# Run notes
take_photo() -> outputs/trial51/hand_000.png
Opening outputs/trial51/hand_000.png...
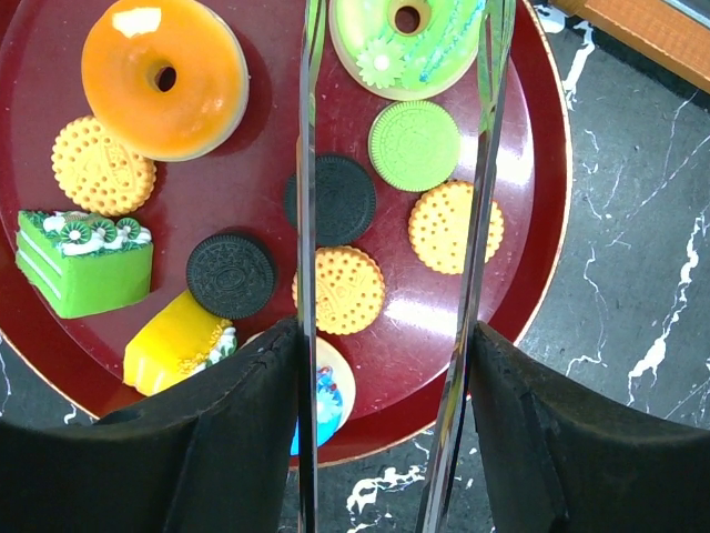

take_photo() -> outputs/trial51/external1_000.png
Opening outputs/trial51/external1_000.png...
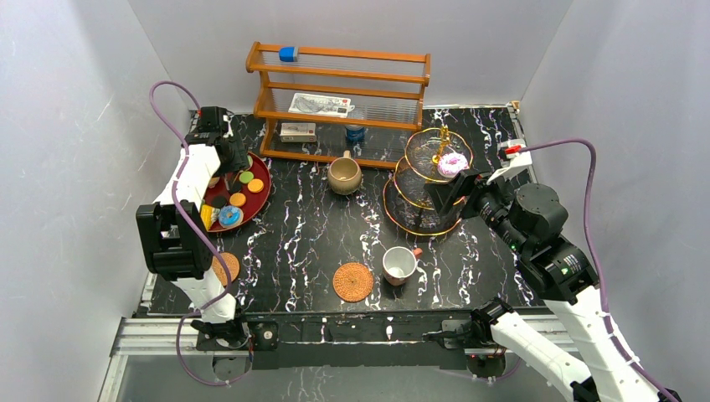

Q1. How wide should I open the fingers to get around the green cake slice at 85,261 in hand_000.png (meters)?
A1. 0.068 m.

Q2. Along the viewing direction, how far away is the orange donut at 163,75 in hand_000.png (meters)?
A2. 0.218 m.

